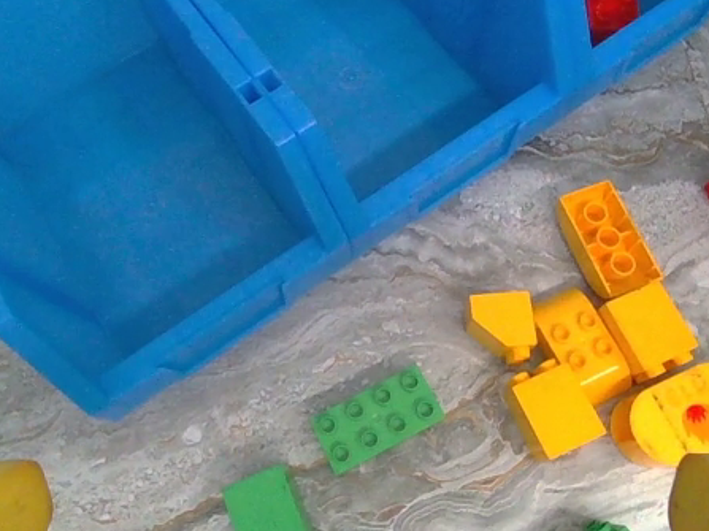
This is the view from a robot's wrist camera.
From the viewpoint of someone looking back toward the camera, is the orange bricks @ (594, 338) left of the green bricks @ (375, 419)? -> yes
Tallying items from right to left across the image, does the orange bricks @ (594, 338) get tallied before the green bricks @ (375, 419)? -> yes
